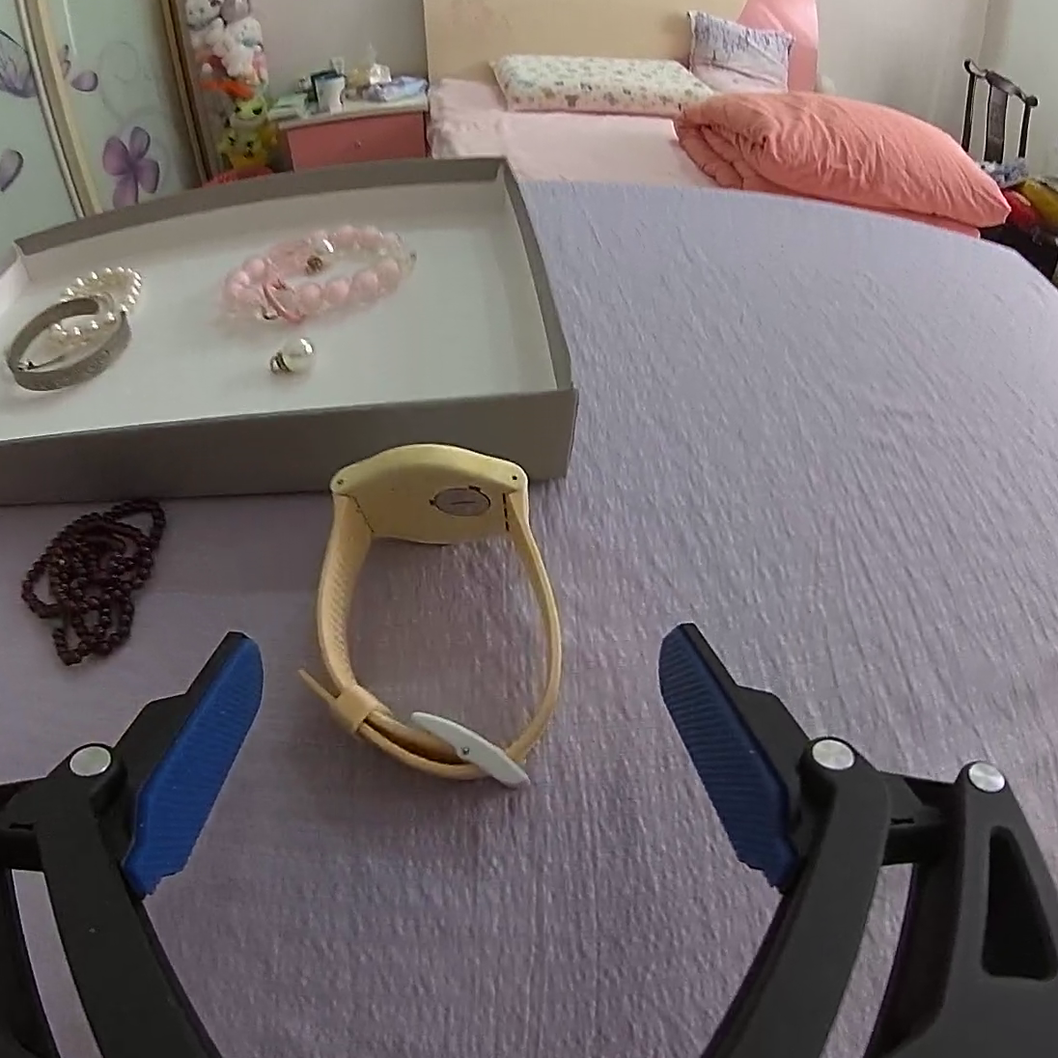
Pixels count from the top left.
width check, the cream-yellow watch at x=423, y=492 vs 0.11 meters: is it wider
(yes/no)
no
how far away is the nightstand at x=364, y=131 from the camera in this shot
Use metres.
1.608 meters
